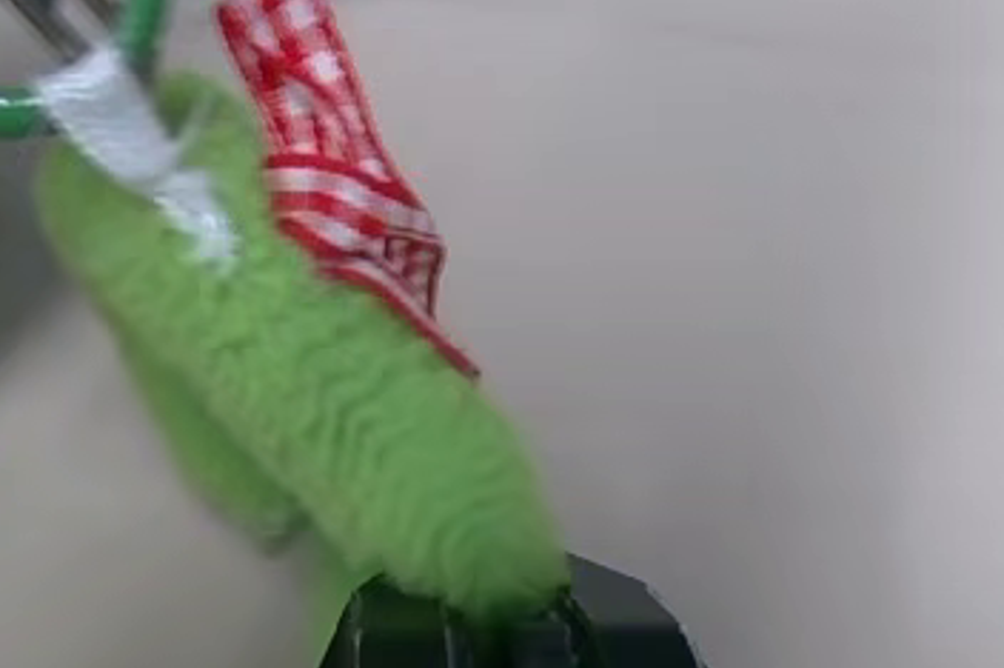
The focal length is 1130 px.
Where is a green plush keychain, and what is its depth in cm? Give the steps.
Location: (258, 255)
Edges: (83, 286), (352, 69)
Span in pixels = √((352 - 83)² + (286 - 69)²) = 346 px
True span ≈ 3.0 cm
Depth = focal length · true span / span in pixels = 1130 · 3.0 / 346 = 9.8 cm
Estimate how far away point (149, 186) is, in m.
0.092
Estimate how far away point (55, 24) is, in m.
0.093
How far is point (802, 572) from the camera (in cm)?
11.9
